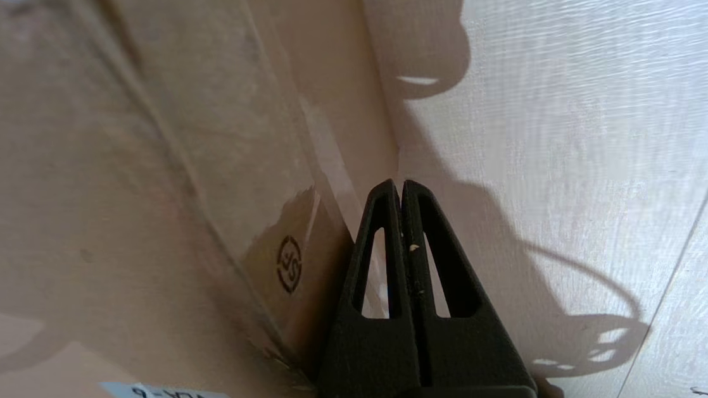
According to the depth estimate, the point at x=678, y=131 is 19.8 centimeters from the camera.
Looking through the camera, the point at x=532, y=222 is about 26.5 centimeters away.
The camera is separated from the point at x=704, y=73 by 17.6 centimeters.
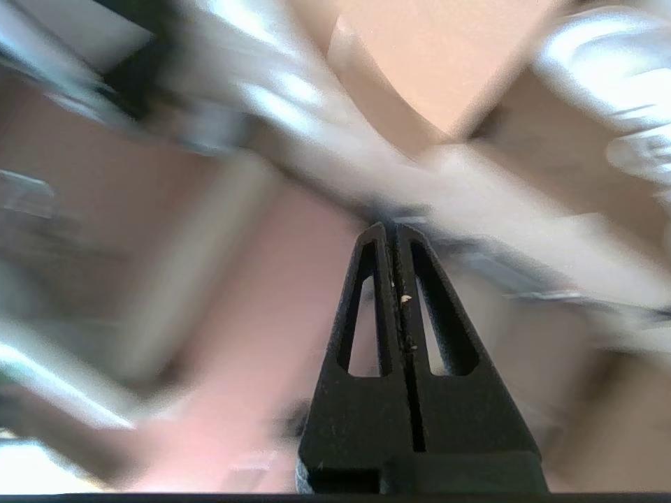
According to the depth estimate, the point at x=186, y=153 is 147.6 centimeters from the camera.
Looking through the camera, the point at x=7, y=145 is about 150.7 centimeters away.
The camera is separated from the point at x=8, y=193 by 147.1 centimeters.
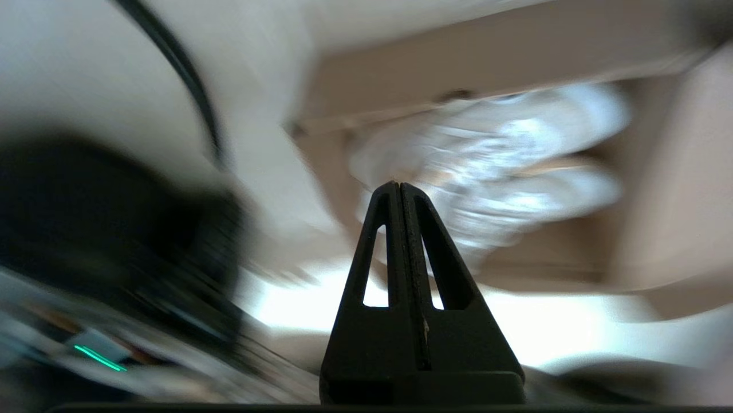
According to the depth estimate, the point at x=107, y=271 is 45.0 centimeters from the camera.
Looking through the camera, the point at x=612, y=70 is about 23.3 centimeters away.
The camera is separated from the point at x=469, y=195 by 38.1 centimeters.
